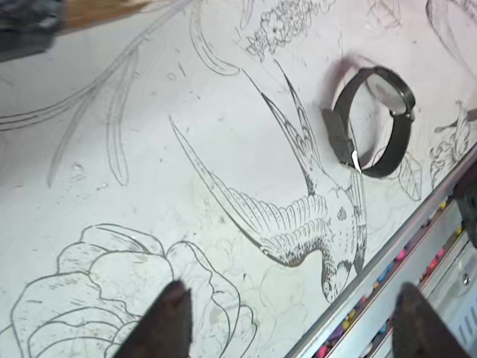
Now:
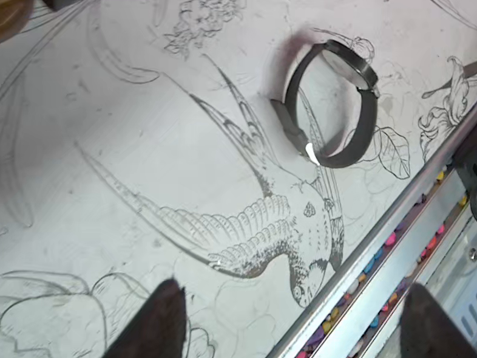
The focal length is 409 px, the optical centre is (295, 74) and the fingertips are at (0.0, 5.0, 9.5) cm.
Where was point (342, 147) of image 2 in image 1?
[372, 162]
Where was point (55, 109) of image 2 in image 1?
[158, 84]
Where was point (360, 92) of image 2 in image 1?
[393, 116]
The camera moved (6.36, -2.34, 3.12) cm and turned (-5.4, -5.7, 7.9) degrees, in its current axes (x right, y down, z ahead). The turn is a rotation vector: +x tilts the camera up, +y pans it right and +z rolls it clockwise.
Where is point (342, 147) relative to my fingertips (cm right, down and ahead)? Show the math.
Match in image 1: (372, 162)
Lens distortion: small
Corrected for the turn = (372, 162) rotated by (5.4, 5.7, -7.9) degrees = (422, 110)
Shift in x = 422 - 342 = 80 px
Pixels from centre = 422 - 295 = 127 px
Depth = (focal length * move right - pixels from centre * move ahead) / shift = (409 * 6.36 - 127 * 3.12) / 80 = (2601.24 - 396.24) / 80 = 2205 / 80 = 27.6 cm
Right of the camera ≈ 3.2 cm
Down from the camera ≈ 4.6 cm
Offset = (right, down, depth) - fingertips = (3.2, 4.6, 27.6) - (0.0, 5.0, 9.5) = (3.2, -0.4, 18.1) cm
Between the fingers? no
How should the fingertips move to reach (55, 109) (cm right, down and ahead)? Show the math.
Match in image 1: (158, 84)
Lens distortion: small
Corrected for the turn = (158, 84) rotated by (5.4, 5.7, -7.9) degrees = (202, 61)
Shift in x = 202 - 55 = 147 px
Pixels from centre = 202 - 295 = -93 px
Depth = (focal length * move right - pixels from centre * move ahead) / shift = (409 * 6.36 - (-93) * 3.12) / 147 = (2601.24 - (-290.16)) / 147 = 2891.4 / 147 = 19.7 cm
Right of the camera = (x - centre x) * depth / focal length = (55 - 295) * 19.7 / 409 = -11.6 cm
Down from the camera = (y - centre y) * depth / focal length = (109 - 74) * 19.7 / 409 = 1.7 cm
Offset = (right, down, depth) - fingertips = (-11.6, 1.7, 19.7) - (0.0, 5.0, 9.5) = (-11.6, -3.3, 10.2) cm
Between the fingers? no
